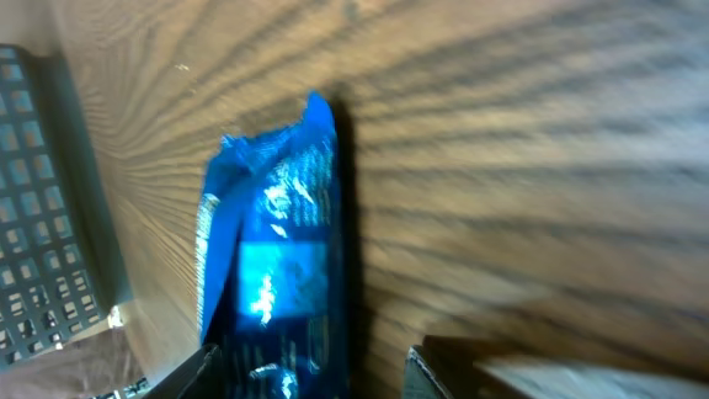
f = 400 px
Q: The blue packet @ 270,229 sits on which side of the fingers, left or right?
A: left
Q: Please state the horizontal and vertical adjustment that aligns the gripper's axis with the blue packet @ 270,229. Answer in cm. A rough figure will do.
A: left 1 cm, then up 3 cm
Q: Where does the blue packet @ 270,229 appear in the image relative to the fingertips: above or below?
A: above
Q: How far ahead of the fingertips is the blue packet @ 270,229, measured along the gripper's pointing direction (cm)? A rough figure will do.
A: 2 cm
